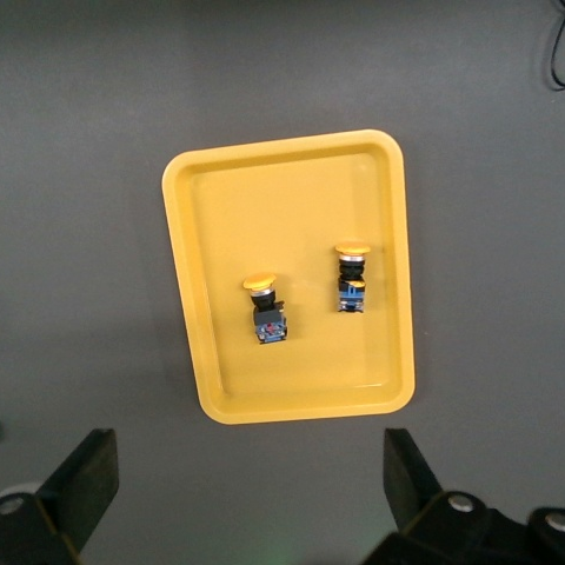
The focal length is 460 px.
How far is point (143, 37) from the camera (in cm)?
50.2
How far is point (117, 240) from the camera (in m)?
0.56
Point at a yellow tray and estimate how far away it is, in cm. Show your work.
Pixel: (272, 205)
Endpoints: (280, 140), (303, 418)
Span in the image = √((303 - 280)² + (418 - 140)²) = 279 px
Physical span ≈ 33.7 cm
Depth = focal length × physical span / span in the image = 460 × 33.7 / 279 = 55.6 cm
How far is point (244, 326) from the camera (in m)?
0.57
